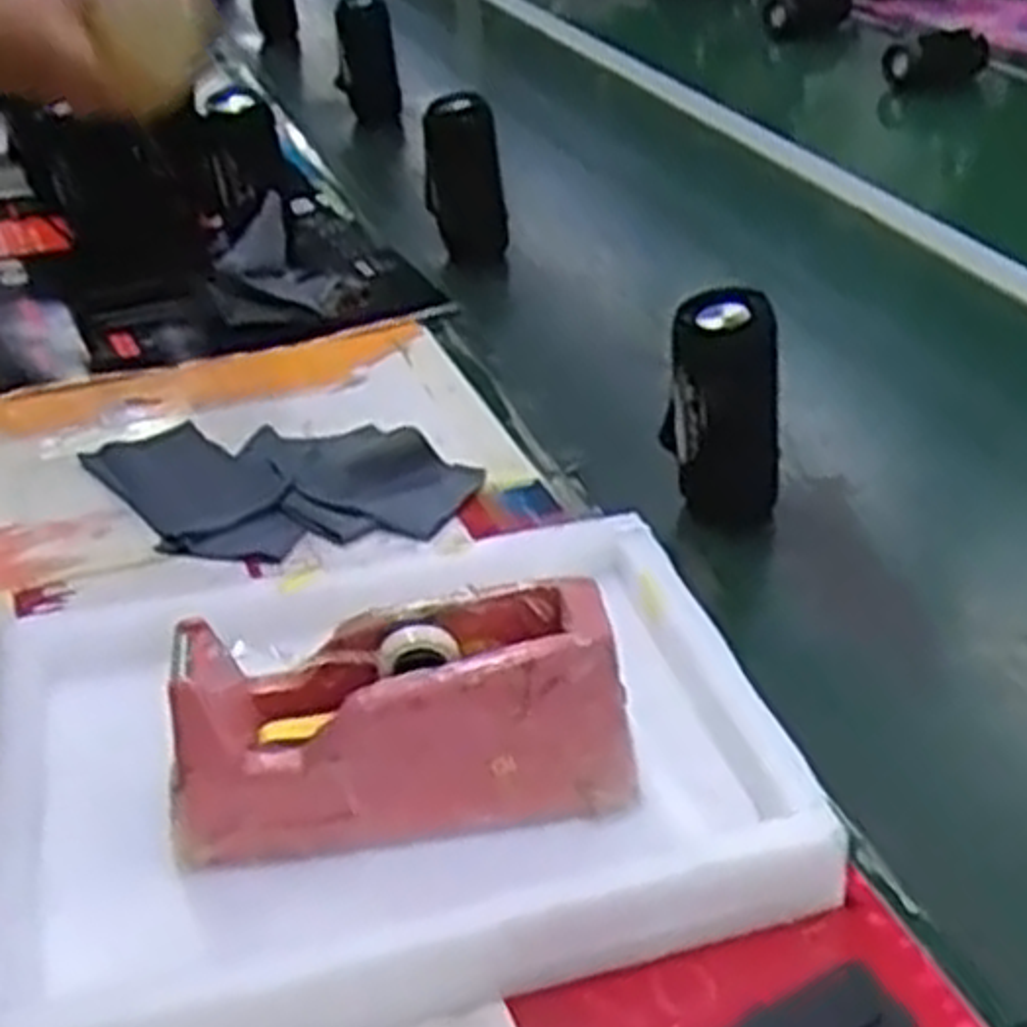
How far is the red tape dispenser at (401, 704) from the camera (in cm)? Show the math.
Edge pixels: (171, 745), (625, 698)
True size ≈ 20.5 cm
Size in pixels = sqrt((625 - 171)^2 + (745 - 698)^2) = 456 px
Focal length ≈ 1380 px
Depth = focal length * true size / size in pixels = 1380 * 20.5 / 456 = 62.0 cm
